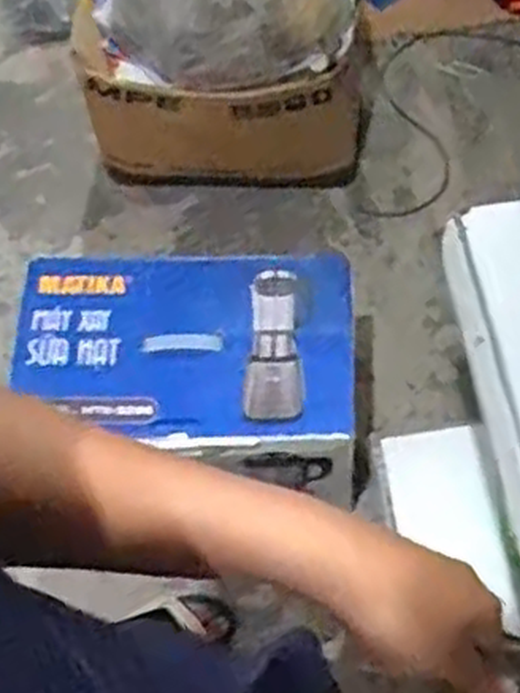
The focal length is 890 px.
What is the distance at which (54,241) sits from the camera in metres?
1.567

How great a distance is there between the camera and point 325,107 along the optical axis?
1391 mm

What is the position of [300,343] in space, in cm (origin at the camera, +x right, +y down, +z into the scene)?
(5.0, -0.4, 109.1)

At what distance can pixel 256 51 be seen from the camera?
4.078 ft

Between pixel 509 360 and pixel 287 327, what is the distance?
0.405m

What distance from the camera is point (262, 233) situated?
163.0cm

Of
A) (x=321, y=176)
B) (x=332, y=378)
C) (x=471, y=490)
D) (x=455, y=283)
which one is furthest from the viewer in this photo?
(x=321, y=176)

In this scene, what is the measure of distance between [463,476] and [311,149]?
1.968 feet

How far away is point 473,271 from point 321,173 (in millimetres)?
804

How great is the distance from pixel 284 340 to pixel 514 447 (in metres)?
0.422

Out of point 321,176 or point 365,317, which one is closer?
point 365,317

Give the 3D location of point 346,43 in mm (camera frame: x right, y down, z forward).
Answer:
(130, -456, 1316)

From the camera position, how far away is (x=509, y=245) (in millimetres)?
767

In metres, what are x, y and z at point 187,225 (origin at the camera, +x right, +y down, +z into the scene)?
(-0.131, -0.219, 1.617)

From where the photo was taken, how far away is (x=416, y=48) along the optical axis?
1.743m

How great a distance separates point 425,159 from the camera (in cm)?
159.4

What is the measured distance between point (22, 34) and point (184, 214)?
51.7 cm

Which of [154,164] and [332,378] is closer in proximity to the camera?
[332,378]

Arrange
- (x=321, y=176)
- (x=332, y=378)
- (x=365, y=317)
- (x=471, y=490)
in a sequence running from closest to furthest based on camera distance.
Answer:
(x=332, y=378) → (x=471, y=490) → (x=365, y=317) → (x=321, y=176)

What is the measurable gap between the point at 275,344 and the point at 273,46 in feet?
1.481

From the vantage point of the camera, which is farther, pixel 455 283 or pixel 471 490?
pixel 471 490

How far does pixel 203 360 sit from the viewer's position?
110.6 centimetres

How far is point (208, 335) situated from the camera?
3.623ft
